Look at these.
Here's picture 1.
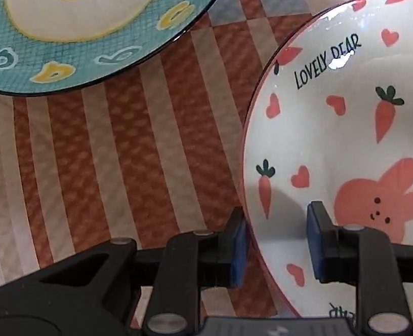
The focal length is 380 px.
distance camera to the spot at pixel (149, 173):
191 millimetres
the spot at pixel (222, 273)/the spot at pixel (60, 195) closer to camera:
The spot at pixel (222, 273)
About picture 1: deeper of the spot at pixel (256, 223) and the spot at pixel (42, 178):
The spot at pixel (42, 178)
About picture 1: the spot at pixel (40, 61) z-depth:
190 millimetres
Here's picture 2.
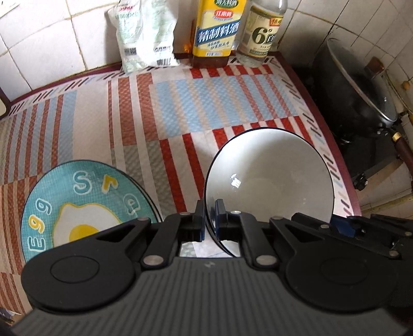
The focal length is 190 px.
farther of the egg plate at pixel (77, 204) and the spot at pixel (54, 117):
The spot at pixel (54, 117)
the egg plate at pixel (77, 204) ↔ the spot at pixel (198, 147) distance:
187 millimetres
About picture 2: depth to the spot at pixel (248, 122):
313 millimetres
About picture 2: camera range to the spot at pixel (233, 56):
376 millimetres
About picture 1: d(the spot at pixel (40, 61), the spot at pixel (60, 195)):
73 millimetres
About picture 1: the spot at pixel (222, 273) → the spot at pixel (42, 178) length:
127 millimetres
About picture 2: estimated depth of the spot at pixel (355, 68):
324 millimetres
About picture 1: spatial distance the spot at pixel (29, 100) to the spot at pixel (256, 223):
143 millimetres
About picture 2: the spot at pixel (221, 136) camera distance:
294 millimetres
